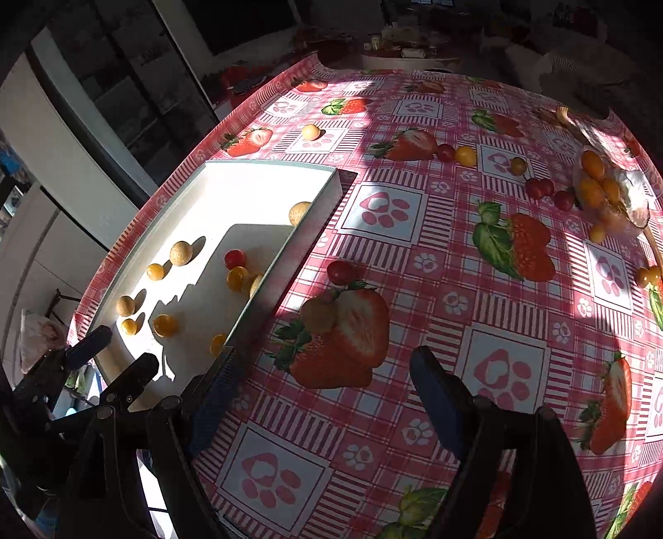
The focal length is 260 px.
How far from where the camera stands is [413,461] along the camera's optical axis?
0.124m

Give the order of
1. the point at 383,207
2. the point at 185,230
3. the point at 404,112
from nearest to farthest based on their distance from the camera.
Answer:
the point at 383,207, the point at 185,230, the point at 404,112

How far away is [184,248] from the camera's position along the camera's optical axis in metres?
0.235

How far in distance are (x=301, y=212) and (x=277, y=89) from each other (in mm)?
383

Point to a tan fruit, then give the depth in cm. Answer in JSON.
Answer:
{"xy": [318, 316], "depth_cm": 17.1}

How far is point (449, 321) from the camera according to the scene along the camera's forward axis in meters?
0.162

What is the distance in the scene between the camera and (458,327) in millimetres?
158

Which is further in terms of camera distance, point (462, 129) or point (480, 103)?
point (480, 103)

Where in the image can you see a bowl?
[634,199]

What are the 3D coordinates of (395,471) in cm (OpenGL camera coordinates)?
(4.4, -11.8, -12.3)

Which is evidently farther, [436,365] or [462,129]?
[462,129]

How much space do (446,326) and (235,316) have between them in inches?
6.49

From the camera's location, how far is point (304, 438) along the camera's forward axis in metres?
0.148

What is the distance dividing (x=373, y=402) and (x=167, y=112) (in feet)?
6.875

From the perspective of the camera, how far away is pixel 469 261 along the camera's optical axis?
178 mm

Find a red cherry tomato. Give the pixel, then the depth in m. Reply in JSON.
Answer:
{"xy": [340, 272], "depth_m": 0.187}

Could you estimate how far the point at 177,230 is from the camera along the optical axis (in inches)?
11.30

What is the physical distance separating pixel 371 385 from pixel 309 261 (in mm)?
114

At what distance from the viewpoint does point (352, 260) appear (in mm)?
205

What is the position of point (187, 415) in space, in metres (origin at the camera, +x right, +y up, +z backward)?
(-0.044, -0.042, -0.064)
